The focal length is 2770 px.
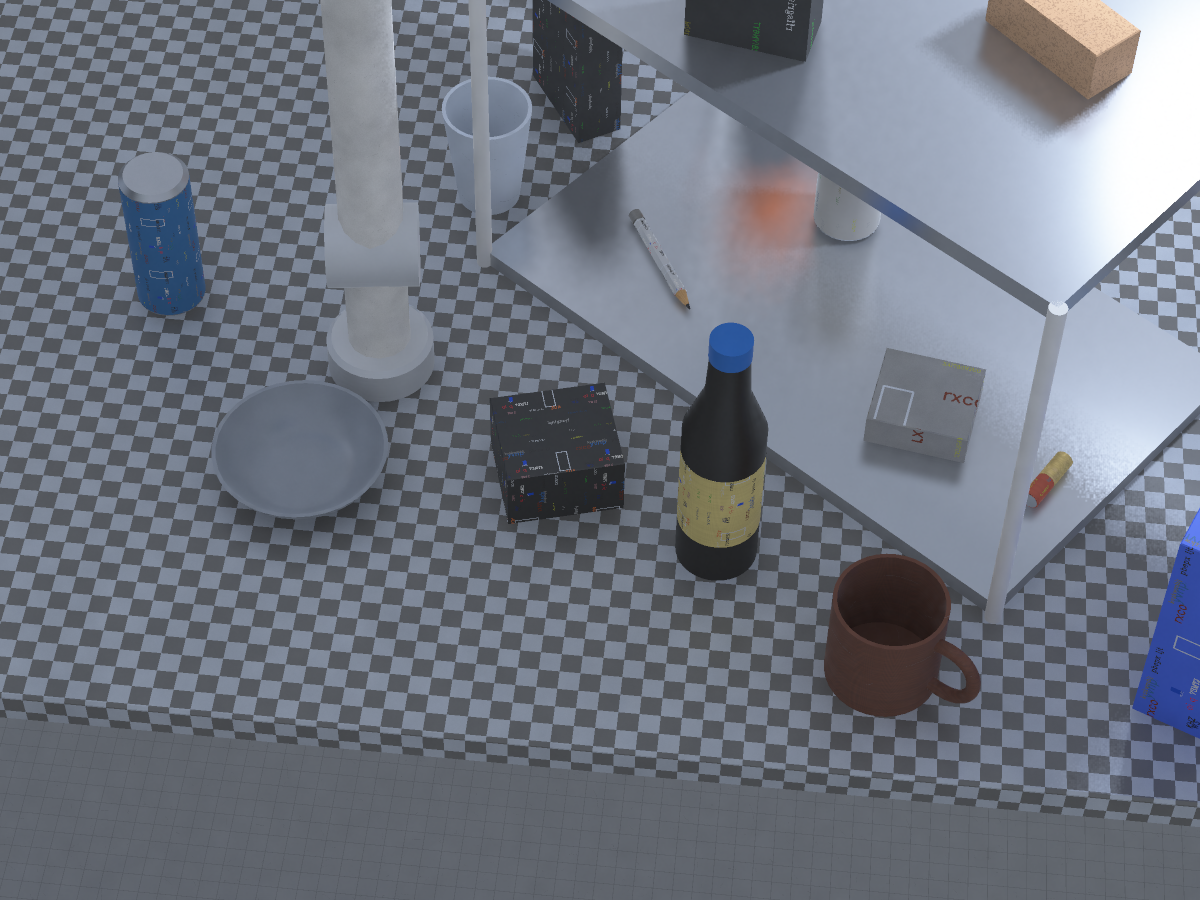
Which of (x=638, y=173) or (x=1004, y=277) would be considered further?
(x=638, y=173)

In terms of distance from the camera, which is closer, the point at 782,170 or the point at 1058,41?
the point at 1058,41

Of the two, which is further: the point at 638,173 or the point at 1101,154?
the point at 638,173

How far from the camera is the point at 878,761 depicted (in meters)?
1.909

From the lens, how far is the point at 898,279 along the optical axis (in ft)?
7.128

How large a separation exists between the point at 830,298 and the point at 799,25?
36.1cm

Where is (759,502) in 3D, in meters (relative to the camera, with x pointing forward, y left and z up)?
(1.961, -0.113, -0.037)

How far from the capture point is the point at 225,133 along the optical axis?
2285 millimetres

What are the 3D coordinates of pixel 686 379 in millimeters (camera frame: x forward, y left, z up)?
(2105, -66, 54)

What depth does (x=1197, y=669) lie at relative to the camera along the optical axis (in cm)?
187.1

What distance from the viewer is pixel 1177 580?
1816mm

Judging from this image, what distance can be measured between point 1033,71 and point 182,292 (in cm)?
68.6

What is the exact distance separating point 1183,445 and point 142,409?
78.8cm

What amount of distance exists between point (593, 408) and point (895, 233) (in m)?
0.326

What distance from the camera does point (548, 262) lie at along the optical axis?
217.9cm

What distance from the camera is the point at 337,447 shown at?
2073mm

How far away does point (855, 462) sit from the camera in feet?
6.747
